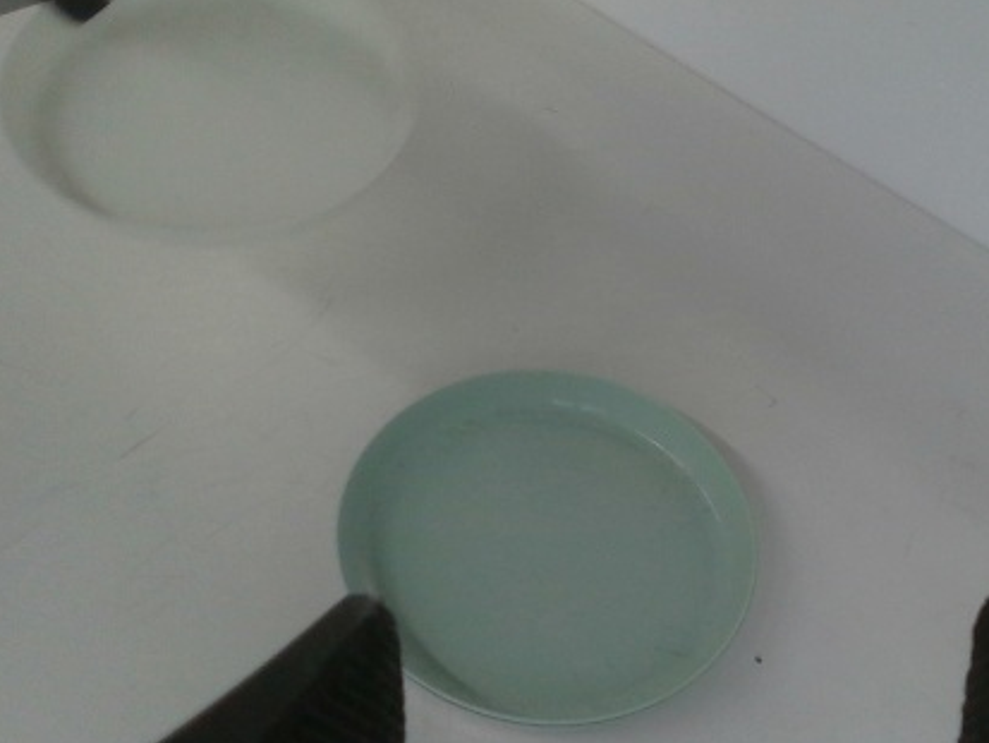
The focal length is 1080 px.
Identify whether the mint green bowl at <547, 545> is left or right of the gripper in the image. Left
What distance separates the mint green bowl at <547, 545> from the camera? 50.1cm
